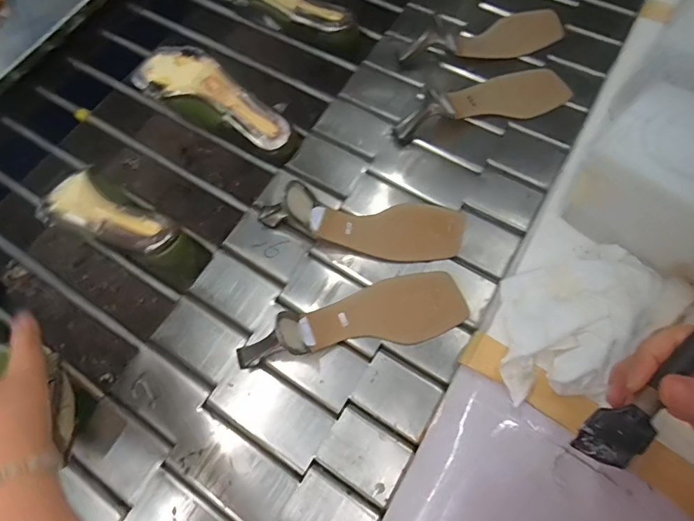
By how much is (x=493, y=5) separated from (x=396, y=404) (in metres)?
0.590

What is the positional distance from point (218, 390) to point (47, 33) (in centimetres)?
60.0

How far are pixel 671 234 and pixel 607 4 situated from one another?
436 millimetres

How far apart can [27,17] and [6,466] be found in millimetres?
669

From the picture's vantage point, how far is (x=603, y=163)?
0.342m

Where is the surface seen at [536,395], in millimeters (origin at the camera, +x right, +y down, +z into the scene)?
(167, 118, 380)

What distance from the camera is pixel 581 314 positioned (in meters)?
0.369

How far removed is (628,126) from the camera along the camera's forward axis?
1.108ft

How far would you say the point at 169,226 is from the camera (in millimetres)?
500

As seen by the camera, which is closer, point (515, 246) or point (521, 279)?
point (521, 279)

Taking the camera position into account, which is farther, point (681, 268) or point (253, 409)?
point (253, 409)

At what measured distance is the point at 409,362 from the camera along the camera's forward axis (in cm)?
46.3

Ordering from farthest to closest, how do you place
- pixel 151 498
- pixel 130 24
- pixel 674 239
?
1. pixel 130 24
2. pixel 151 498
3. pixel 674 239

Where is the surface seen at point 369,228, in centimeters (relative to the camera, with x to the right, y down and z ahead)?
(2.7, -3.7, 50.5)

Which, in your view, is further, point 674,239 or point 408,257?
point 408,257

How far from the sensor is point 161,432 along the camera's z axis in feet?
1.558

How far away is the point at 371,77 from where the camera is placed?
596 millimetres

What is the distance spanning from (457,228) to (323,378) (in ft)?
0.726

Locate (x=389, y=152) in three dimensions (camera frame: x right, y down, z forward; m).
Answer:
(0.056, -0.141, 0.557)

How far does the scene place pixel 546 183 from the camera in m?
0.498

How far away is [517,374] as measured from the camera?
37.9 centimetres

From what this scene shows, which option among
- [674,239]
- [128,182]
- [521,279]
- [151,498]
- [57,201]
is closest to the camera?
[674,239]

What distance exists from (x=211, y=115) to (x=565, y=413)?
20.35 inches
